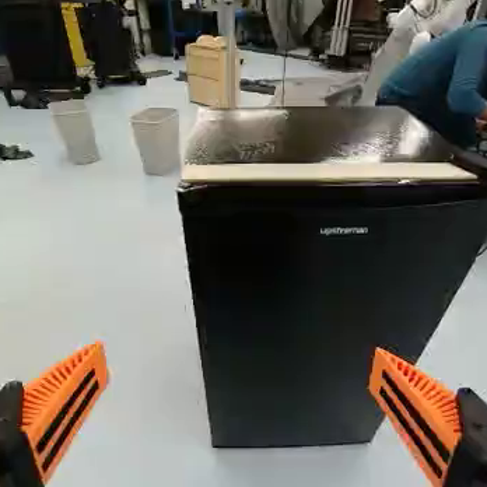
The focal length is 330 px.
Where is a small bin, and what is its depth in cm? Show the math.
Pixel: (73, 136)
Edges: (60, 137), (93, 126)
Apparent size = √((93 − 60)² + (137 − 126)²) = 35 px
Actual size ≈ 24.0 cm
Depth = focal length × actual size ÷ apparent size = 330 × 24.0 ÷ 35 = 226.3 cm
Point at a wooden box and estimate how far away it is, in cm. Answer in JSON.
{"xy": [209, 74], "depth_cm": 332.0}
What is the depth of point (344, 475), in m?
0.875
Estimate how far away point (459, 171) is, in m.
0.487
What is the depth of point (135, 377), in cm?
109.4
